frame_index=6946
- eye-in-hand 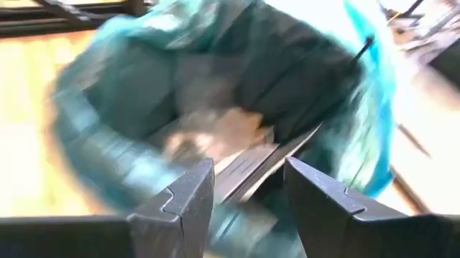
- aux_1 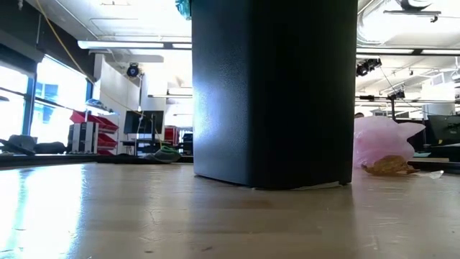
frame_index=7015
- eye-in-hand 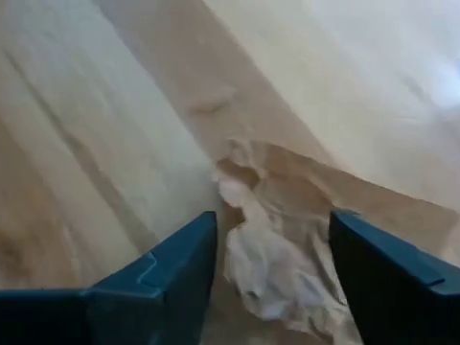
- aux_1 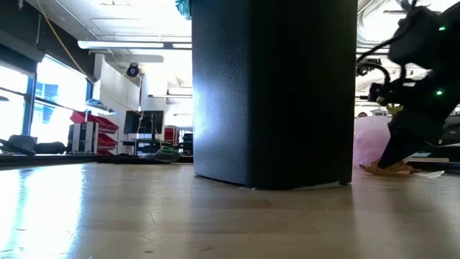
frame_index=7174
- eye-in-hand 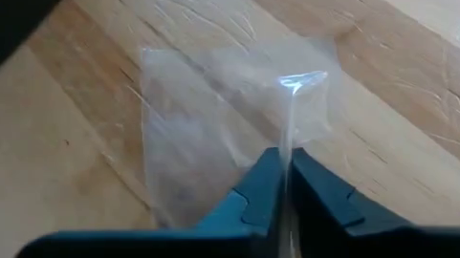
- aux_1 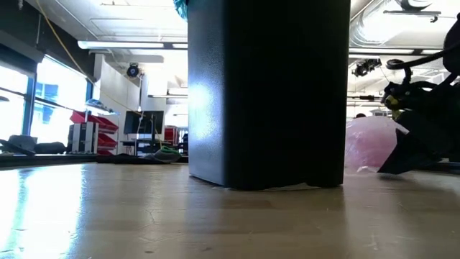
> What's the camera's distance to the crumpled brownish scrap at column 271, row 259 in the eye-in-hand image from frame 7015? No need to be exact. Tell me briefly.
12 cm.
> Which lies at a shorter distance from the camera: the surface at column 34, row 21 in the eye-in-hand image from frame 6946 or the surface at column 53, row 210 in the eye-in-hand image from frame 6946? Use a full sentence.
The closer one is the surface at column 53, row 210 in the eye-in-hand image from frame 6946.
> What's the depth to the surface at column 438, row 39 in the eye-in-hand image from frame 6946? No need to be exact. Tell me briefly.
Depth: 262 cm.
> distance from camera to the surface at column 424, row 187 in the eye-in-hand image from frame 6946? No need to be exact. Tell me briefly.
It's roughly 54 cm from the lens.
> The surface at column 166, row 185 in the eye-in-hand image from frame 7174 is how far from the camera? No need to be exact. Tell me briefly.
It's roughly 10 cm from the lens.
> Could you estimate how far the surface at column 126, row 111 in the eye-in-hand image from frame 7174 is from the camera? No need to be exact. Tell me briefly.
About 11 cm.
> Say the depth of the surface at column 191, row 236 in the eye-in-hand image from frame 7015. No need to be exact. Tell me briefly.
I'd say 8 cm.
